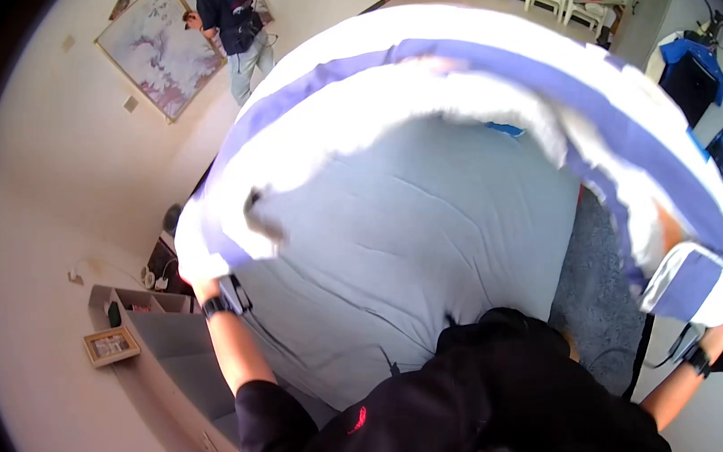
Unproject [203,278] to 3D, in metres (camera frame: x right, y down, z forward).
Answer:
(-0.285, 0.085, 0.428)

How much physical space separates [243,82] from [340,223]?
1308mm

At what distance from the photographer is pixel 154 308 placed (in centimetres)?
94.3

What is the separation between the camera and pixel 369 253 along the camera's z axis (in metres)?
1.071

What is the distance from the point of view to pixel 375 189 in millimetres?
1132

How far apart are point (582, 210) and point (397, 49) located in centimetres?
151.5

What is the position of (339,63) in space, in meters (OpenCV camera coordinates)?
(-0.038, -0.242, 0.356)

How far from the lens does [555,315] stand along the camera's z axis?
1.133 metres

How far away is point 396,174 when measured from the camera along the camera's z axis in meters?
1.123

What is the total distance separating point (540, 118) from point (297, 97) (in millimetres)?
358

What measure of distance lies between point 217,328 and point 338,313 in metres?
0.633

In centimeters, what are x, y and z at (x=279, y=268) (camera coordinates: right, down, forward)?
(-35.5, 17.6, 114.1)

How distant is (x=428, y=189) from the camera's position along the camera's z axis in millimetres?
1075

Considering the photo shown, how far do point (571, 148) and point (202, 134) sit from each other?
2.041 meters

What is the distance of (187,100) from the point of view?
61.49 inches

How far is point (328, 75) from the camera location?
1.299ft

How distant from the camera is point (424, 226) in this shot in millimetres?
1043
